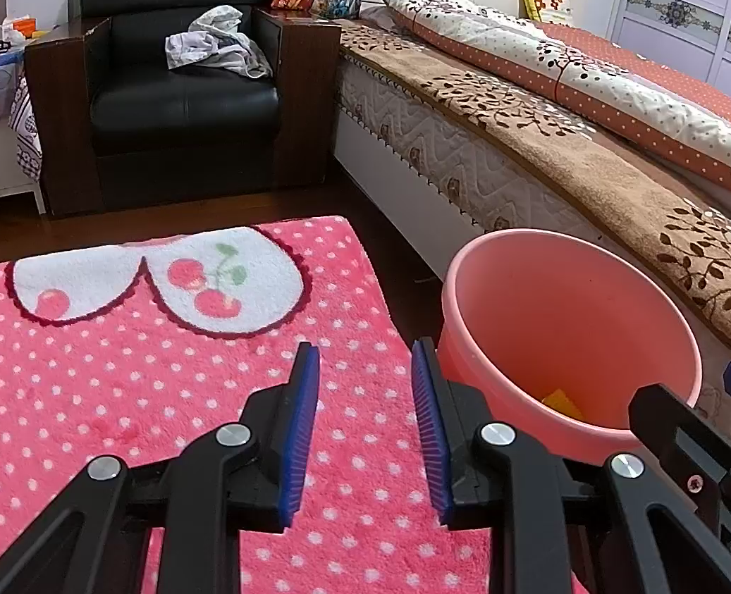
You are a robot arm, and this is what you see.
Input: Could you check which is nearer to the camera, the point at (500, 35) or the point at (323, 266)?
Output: point at (323, 266)
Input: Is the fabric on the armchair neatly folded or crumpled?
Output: It is crumpled.
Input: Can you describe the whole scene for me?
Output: A pink cloth with white dots and a cherry design is spread out in front of black gripper jaws, with a pink bucket to its right. A bed with patterned brown, white and reddish bedding runs along the right side. At the back, a black armchair with dark wooden sides stands on a dark wood floor.
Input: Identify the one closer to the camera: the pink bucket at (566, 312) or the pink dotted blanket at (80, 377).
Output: pink dotted blanket
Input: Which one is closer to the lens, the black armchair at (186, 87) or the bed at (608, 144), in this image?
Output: bed
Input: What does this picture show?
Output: It shows a gripper's black jaws in a home bedroom, above a pink polka-dot cloth and beside a pink bucket, with a bed and a black armchair behind.
